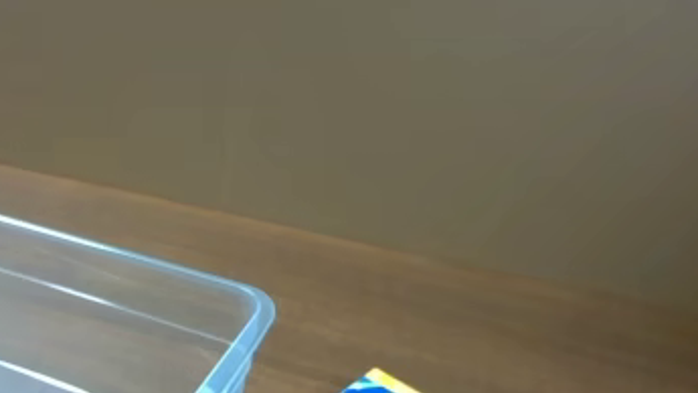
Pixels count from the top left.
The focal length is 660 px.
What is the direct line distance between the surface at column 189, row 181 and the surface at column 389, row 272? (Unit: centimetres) 22.0 cm.
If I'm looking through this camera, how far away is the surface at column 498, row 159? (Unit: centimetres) 59.4 cm.
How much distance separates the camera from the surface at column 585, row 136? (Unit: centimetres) 57.6 cm.
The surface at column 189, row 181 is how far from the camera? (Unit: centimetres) 64.8 cm.
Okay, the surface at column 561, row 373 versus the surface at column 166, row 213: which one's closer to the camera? The surface at column 561, row 373.
